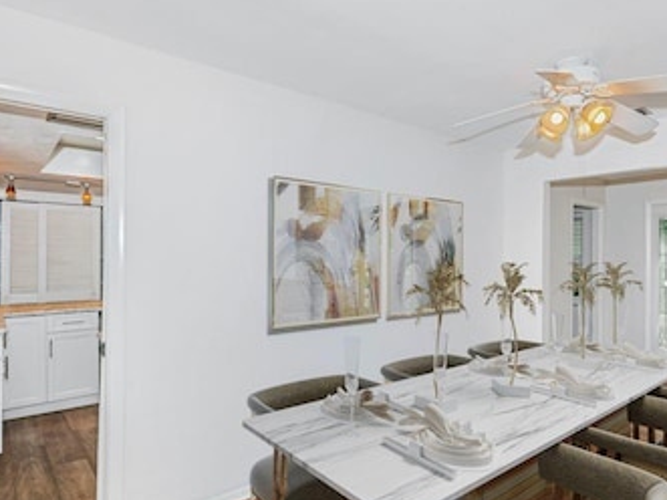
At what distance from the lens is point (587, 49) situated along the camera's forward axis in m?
2.18

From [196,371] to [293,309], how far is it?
64 cm

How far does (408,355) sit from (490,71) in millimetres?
2135

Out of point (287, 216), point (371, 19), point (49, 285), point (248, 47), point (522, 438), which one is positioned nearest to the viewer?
point (522, 438)

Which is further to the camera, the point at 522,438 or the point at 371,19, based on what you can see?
the point at 371,19

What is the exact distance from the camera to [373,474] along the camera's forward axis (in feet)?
4.69

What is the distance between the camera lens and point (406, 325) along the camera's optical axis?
365cm

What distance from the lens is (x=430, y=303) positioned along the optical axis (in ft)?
12.5

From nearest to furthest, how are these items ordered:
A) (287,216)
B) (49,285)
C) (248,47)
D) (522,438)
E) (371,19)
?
(522,438)
(371,19)
(248,47)
(287,216)
(49,285)

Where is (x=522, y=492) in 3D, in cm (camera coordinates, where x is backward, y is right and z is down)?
(-195, 83, 106)

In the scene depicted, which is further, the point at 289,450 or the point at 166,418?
the point at 166,418

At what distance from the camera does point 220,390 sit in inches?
112

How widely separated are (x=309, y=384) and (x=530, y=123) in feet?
8.26

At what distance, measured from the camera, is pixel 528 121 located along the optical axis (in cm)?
342

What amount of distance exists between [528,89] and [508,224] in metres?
1.80

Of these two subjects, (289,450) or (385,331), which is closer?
(289,450)

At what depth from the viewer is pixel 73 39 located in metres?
2.48

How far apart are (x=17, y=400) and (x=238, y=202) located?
3018 millimetres

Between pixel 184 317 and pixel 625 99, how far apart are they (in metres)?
2.77

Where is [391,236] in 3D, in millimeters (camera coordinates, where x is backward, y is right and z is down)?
(-3541, 465, -94)

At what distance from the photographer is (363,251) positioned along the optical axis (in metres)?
3.37

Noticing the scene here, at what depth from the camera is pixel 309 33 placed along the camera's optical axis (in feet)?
7.54

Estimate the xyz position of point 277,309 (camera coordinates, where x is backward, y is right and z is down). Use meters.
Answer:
(-3.00, -0.30, 0.36)
